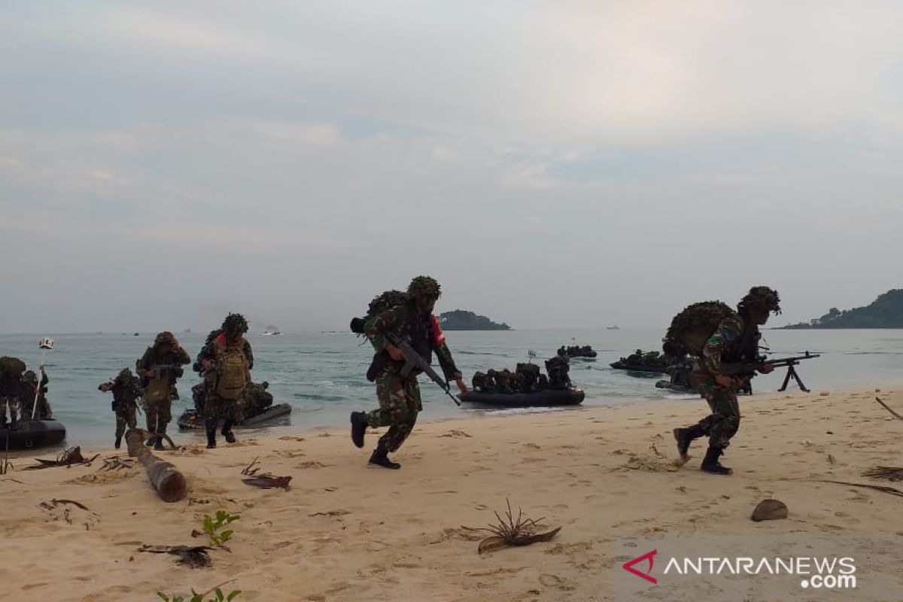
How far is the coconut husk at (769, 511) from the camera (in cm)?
437.5
